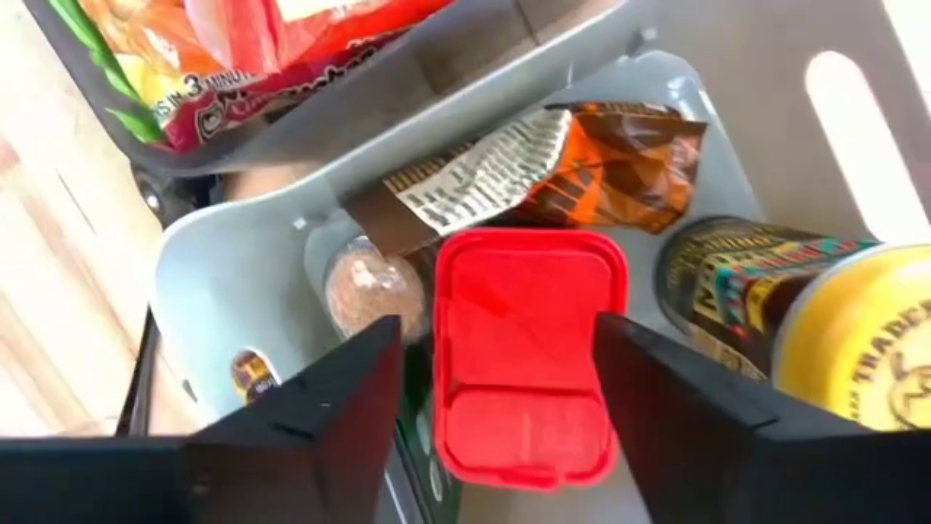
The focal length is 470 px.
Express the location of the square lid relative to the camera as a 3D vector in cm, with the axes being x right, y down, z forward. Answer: (2.9, 1.9, 11.4)
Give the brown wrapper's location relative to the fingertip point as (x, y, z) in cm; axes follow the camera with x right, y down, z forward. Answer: (2.9, -4.9, 4.4)
